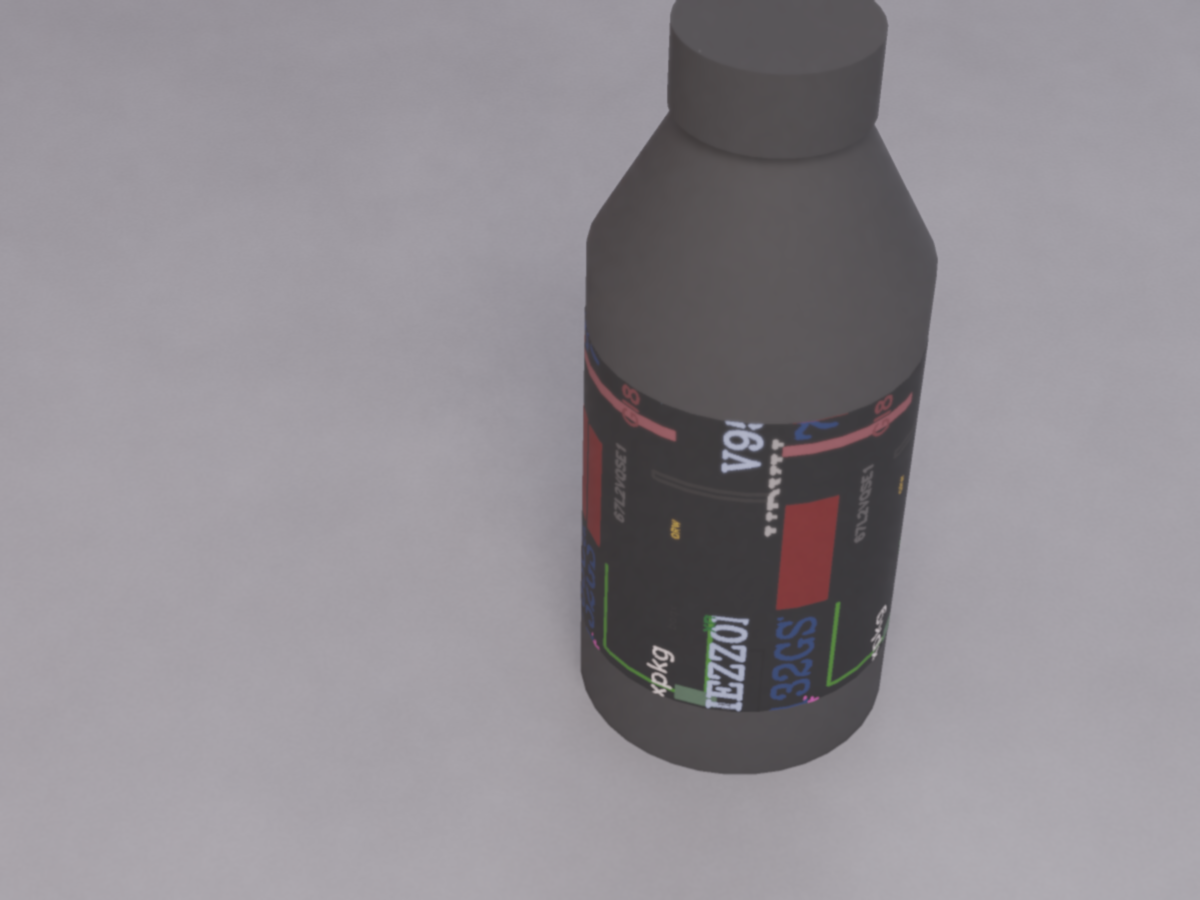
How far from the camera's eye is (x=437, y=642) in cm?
38.1

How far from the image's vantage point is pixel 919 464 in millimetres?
421

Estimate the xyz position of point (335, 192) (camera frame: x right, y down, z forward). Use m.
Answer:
(-0.060, -0.058, 0.492)

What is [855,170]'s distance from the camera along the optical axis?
303 millimetres

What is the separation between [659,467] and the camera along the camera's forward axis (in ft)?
1.06

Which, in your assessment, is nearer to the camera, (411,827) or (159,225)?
(411,827)

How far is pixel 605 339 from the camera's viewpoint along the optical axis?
31.9cm

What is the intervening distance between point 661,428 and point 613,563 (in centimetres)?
3.4

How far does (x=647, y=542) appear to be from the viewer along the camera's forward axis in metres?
0.33

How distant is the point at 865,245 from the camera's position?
0.30 meters

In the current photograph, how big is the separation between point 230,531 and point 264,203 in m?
0.11

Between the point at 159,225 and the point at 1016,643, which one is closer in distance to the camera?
the point at 1016,643

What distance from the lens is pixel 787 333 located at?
0.994ft

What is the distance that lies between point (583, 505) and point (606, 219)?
5.3 centimetres

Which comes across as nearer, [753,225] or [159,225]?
[753,225]

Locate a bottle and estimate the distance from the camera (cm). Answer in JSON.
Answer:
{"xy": [751, 394], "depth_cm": 30.8}

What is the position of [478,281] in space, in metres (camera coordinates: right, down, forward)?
(-0.026, -0.036, 0.466)
